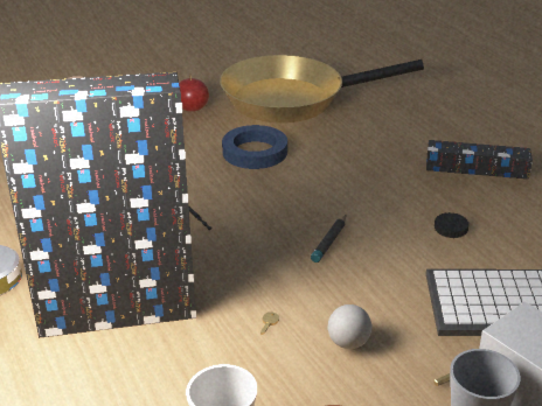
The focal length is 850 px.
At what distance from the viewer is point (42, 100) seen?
949 millimetres

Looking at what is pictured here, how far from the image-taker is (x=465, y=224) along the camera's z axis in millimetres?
1309

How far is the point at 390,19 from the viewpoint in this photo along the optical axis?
2.061m

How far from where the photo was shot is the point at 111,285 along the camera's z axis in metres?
1.101

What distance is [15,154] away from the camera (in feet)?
3.210

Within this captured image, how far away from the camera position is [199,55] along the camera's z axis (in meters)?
1.875

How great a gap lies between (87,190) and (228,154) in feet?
1.611

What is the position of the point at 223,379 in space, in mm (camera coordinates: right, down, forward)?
(-53, 199, 972)

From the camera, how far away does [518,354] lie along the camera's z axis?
3.142 feet

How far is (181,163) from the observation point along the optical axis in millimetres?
1020

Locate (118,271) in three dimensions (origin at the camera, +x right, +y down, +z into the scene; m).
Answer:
(-0.191, 0.085, 1.090)

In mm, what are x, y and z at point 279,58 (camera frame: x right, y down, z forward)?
(18, -300, 1766)

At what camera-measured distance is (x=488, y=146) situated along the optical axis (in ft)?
4.773
